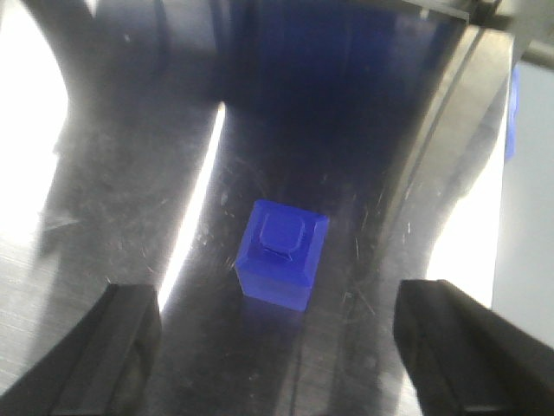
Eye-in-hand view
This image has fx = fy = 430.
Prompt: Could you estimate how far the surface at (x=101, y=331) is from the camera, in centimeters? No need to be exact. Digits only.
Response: 9

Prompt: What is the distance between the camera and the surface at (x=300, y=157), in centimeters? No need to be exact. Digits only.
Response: 35

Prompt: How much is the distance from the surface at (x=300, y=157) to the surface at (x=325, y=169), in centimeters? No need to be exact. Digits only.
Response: 2

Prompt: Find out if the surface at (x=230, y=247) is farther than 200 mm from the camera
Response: Yes.

